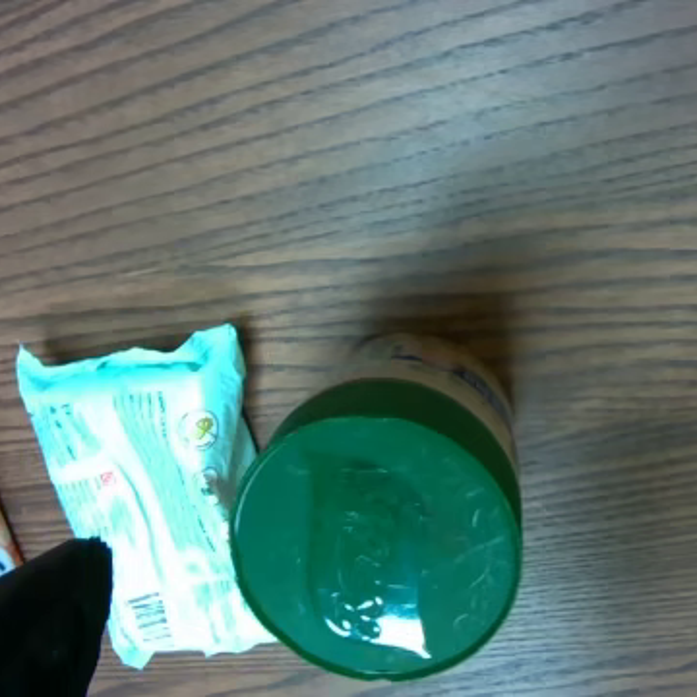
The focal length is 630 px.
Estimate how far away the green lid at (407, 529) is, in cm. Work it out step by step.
Physical span ≈ 6.2 cm
Edge pixels: (233, 529), (519, 529)
Apparent span = 519 − 233 = 286 px
Depth = focal length × physical span / apparent span = 630 × 6.2 / 286 = 13.7 cm
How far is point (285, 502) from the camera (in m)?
0.134
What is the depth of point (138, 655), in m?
0.236
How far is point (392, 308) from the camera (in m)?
0.209
